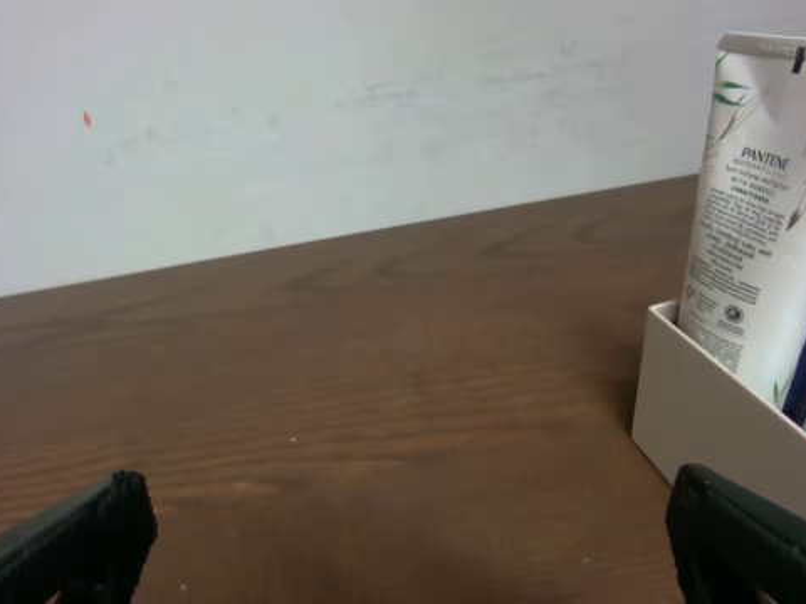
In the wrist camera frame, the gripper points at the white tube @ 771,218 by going up.
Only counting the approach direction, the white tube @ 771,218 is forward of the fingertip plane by 5.1 inches.
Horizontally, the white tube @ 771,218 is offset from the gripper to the right.
